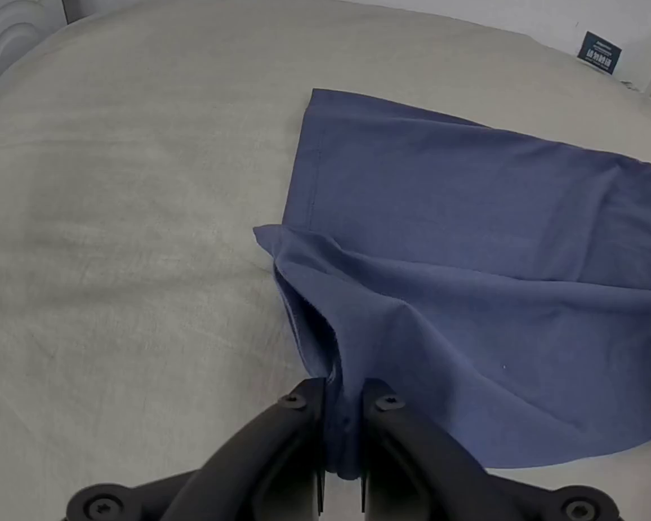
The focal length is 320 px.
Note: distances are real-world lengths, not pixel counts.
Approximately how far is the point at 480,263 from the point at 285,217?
0.136 metres

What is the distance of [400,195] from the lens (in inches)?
9.14

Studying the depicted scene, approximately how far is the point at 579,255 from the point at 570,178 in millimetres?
110

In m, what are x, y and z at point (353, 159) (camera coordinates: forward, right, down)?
(0.249, 0.022, -0.082)

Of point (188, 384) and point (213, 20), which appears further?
point (213, 20)

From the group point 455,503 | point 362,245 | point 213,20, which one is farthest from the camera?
point 213,20

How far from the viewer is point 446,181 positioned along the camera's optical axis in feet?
0.796

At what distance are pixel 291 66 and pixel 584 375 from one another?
0.433 meters

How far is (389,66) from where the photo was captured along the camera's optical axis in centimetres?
37.2

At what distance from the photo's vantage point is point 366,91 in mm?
321

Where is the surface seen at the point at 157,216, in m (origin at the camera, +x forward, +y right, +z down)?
(0.214, -0.124, -0.031)

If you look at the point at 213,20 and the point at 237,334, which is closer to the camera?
the point at 237,334

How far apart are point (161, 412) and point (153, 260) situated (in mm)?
98

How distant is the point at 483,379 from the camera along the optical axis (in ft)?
0.494

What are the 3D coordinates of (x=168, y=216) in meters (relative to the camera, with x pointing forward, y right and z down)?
(0.214, -0.115, -0.031)

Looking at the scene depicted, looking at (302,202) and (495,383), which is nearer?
(495,383)

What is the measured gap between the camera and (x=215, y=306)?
0.181 metres

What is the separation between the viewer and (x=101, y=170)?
0.781ft

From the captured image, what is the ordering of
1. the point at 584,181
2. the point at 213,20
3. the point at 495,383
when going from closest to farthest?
the point at 495,383, the point at 584,181, the point at 213,20

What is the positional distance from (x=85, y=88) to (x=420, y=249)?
487 mm

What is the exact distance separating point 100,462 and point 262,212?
0.191 metres

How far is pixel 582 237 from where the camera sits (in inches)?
8.34

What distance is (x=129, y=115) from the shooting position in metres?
0.285
